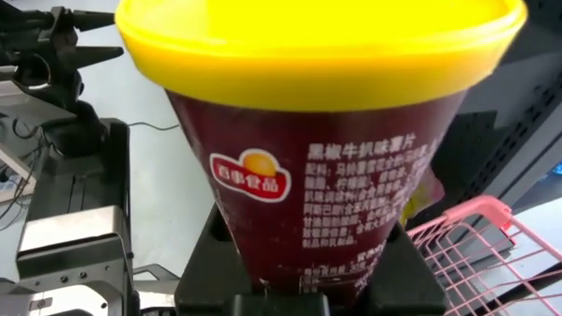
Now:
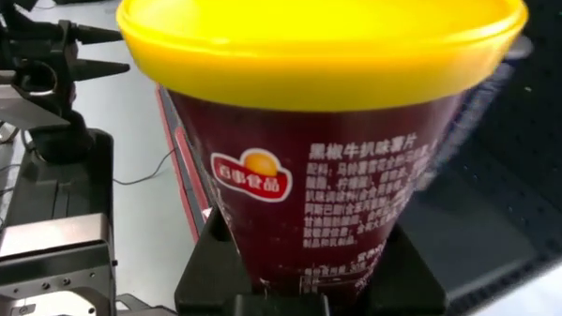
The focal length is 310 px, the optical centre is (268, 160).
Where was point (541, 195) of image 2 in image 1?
out of view
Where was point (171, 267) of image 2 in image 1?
[204, 203]
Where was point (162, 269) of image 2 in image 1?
[196, 205]
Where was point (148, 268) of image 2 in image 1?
[183, 204]
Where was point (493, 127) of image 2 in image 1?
out of view
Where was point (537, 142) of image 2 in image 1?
out of view
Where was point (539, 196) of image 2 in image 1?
out of view
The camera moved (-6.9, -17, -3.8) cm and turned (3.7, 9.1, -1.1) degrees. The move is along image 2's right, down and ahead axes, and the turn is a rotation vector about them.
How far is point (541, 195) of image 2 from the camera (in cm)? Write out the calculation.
Same point in image 1: out of view, so can't triangulate
Estimated depth ≈ 33.0 cm
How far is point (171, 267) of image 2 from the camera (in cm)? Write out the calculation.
Same point in image 1: (204, 203)
Lens distortion: small
With the camera's turn undone = (204, 203) rotated by (-3.7, -9.1, 1.1) degrees = (148, 224)
Disparity in y = 224 − 267 = -43 px
Pixels from centre = 224 − 160 = 64 px
Depth = (focal length × move down − pixels from centre × move ahead) / disparity = (310 × (-17) − 64 × (-3.8)) / (-43) = (-5270 − (-243.2)) / (-43) = -5026.8 / (-43) = 116.9 cm
